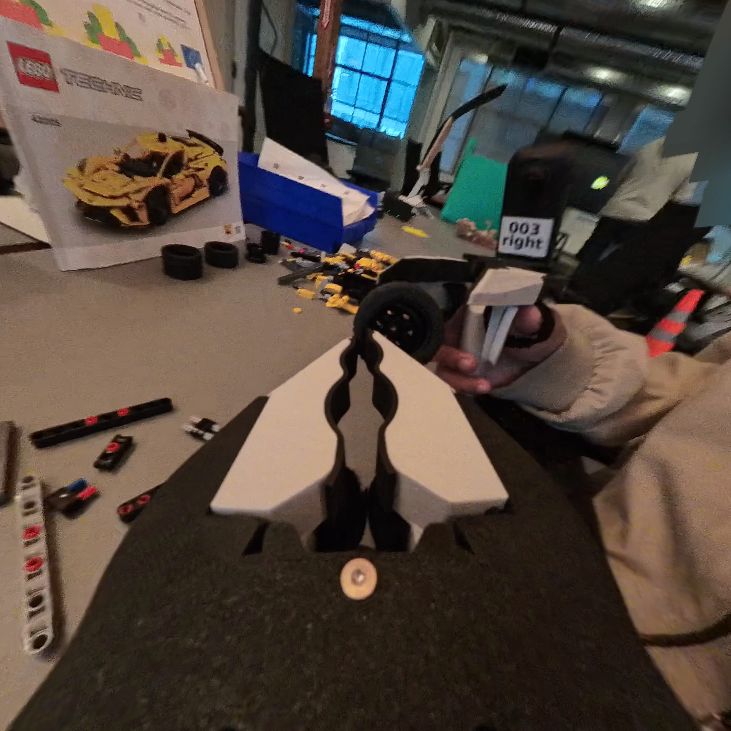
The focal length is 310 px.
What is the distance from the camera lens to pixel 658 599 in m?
0.196

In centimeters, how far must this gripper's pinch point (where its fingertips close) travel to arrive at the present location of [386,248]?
63.9

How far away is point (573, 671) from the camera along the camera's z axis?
41 mm

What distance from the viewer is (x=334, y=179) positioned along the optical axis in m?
0.679

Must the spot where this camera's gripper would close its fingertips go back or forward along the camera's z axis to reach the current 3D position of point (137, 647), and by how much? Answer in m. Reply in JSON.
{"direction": "back", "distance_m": 0.110}

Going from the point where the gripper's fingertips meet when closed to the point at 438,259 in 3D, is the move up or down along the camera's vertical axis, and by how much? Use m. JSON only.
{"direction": "up", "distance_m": 0.057}

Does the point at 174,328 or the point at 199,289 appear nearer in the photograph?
the point at 174,328

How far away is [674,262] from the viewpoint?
35.95 inches

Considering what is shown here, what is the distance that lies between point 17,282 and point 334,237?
42.1 centimetres

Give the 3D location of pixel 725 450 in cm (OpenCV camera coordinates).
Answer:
(23.3, 5.5, 19.9)

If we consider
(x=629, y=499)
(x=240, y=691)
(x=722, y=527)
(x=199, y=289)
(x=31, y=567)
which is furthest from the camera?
(x=199, y=289)

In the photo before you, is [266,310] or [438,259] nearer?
[438,259]

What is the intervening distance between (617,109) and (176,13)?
22.410 ft

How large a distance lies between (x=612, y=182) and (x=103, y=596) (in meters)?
6.182

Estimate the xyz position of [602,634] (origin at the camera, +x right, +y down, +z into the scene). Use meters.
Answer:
(0.036, 0.041, 0.047)

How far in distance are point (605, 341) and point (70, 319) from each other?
18.38 inches

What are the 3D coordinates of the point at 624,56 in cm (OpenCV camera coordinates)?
(326.6, -389.5, 387.1)

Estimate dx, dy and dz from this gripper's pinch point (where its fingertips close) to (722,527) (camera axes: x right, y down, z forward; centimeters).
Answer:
(21.2, 11.1, 2.9)

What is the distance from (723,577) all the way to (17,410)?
433 millimetres

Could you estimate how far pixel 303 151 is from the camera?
55.25 inches

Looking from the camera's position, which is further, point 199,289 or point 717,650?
point 199,289

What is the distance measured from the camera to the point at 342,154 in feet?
16.286

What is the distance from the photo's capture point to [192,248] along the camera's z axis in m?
0.381

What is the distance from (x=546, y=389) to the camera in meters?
0.271

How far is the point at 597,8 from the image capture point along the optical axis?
11.185 ft

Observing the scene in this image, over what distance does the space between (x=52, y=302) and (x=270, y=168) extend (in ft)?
1.852

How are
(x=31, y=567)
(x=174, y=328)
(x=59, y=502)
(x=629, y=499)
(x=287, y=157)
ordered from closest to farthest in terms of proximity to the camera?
(x=31, y=567)
(x=59, y=502)
(x=629, y=499)
(x=174, y=328)
(x=287, y=157)
